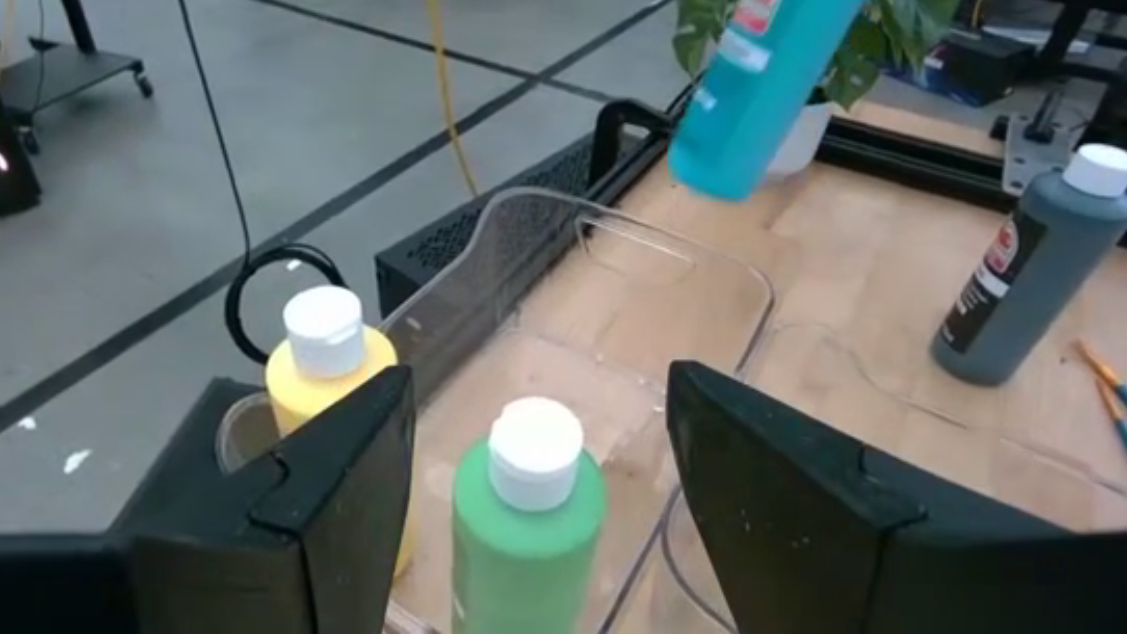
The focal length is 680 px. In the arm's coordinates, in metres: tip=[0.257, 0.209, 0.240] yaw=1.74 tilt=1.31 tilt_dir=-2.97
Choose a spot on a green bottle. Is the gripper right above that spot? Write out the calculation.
Green bottle: at (531, 487)
Going straight down, the gripper lands: below the picture
Offset right in the picture ~ 0.007 m
Offset up in the picture ~ 0.042 m
Picture right, in the arm's axes = (cos(yaw), sin(yaw)) = (cos(1.74), sin(1.74)) = (-0.168, 0.986)
Picture up, in the arm's axes = (-sin(yaw), cos(yaw)) = (-0.986, -0.168)
Move = offset right * picture right + offset up * picture up = 0.007 * (-0.168, 0.986) + 0.042 * (-0.986, -0.168) = (-0.043, 0.000) m
Goal = tip + move = (0.257, 0.209) + (-0.043, 0.000) = (0.214, 0.209) m
Length of the move = sqrt((-0.043)**2 + 0.000**2) = 0.043 m
Lined up (within 0.02 m)? 0.043 >= 0.02, so no
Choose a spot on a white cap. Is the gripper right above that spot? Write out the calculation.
White cap: at (535, 443)
Going straight down, the gripper lands: below the picture
Offset right in the picture ~ 0.008 m
Offset up in the picture ~ 0.050 m
Picture right, in the arm's axes = (cos(yaw), sin(yaw)) = (cos(1.74), sin(1.74)) = (-0.168, 0.986)
Picture up, in the arm's axes = (-sin(yaw), cos(yaw)) = (-0.986, -0.168)
Move = offset right * picture right + offset up * picture up = 0.008 * (-0.168, 0.986) + 0.050 * (-0.986, -0.168) = (-0.051, -0.001) m
Goal = tip + move = (0.257, 0.209) + (-0.051, -0.001) = (0.206, 0.208) m
Length of the move = sqrt((-0.051)**2 + (-0.001)**2) = 0.051 m
Lined up (within 0.02 m)? 0.051 >= 0.02, so no
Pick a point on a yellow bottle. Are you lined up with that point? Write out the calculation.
Yellow bottle: at (335, 352)
Going straight down, the gripper lands: below the picture
Offset right in the picture ~ -0.058 m
Offset up in the picture ~ 0.095 m
Picture right, in the arm's axes = (cos(yaw), sin(yaw)) = (cos(1.74), sin(1.74)) = (-0.168, 0.986)
Picture up, in the arm's axes = (-sin(yaw), cos(yaw)) = (-0.986, -0.168)
Move = offset right * picture right + offset up * picture up = -0.058 * (-0.168, 0.986) + 0.095 * (-0.986, -0.168) = (-0.084, -0.073) m
Goal = tip + move = (0.257, 0.209) + (-0.084, -0.073) = (0.173, 0.136) m
Length of the move = sqrt((-0.084)**2 + (-0.073)**2) = 0.111 m
Lined up (within 0.02 m)? 0.111 >= 0.02, so no
